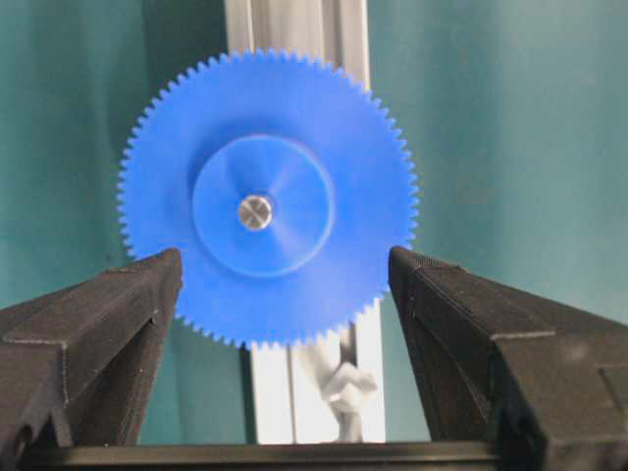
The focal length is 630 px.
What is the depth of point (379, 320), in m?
0.298
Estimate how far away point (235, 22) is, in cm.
28.2
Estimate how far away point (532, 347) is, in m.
0.094
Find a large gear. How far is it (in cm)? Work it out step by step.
Position in the image: (295, 270)
Edges: (120, 197), (412, 197)
Apparent size = 412 − 120 = 292 px
Real size ≈ 12.4 cm
Distance = focal length × real size / apparent size = 630 × 12.4 / 292 = 26.8 cm
